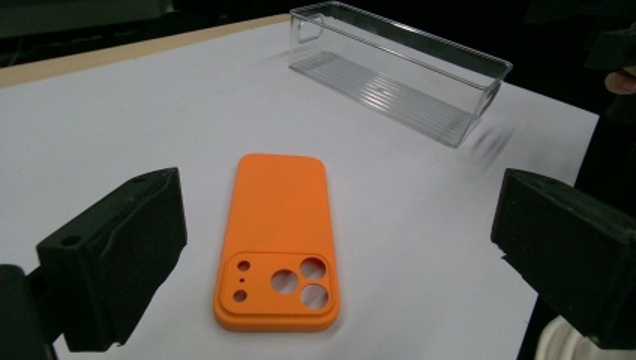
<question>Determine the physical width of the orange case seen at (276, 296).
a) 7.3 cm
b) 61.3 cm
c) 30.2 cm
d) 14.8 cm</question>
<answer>a</answer>
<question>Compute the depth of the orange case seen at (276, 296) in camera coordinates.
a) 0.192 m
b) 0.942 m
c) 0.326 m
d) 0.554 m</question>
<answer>a</answer>
